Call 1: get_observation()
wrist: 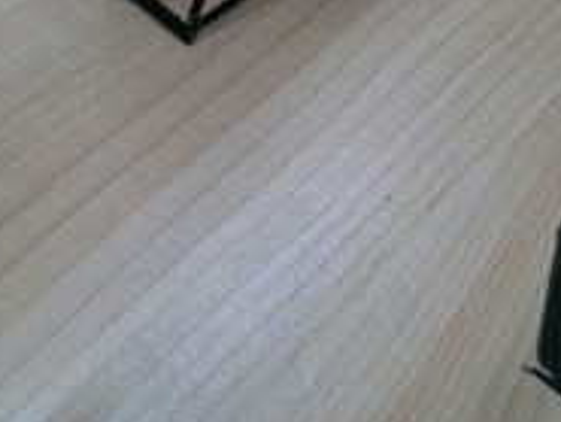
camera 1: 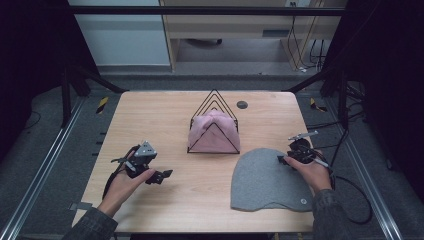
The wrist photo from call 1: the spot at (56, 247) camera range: 16 cm
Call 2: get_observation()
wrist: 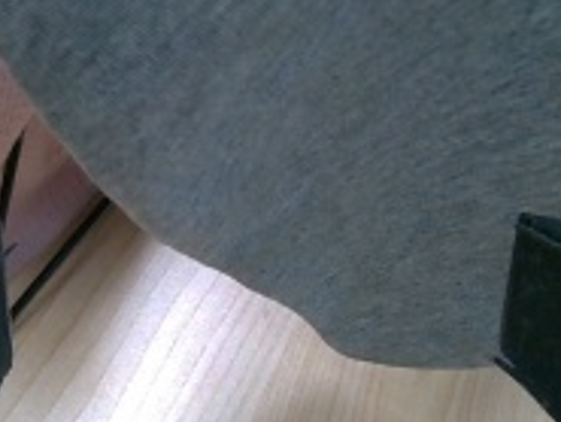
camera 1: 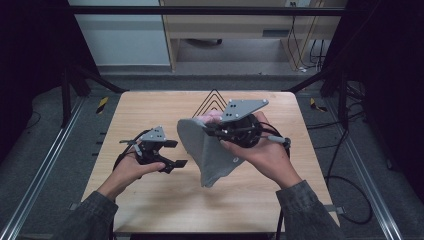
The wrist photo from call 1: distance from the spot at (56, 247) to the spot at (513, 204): 12 cm
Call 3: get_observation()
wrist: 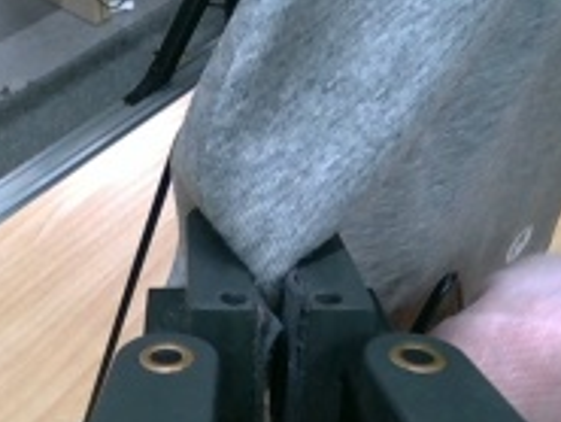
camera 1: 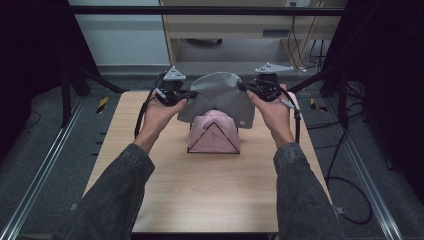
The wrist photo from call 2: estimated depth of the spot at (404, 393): 24 cm
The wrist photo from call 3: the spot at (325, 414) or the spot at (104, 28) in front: the spot at (325, 414)
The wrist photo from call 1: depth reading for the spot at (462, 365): 16 cm
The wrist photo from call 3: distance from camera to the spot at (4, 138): 130 cm
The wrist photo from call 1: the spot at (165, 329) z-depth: 15 cm
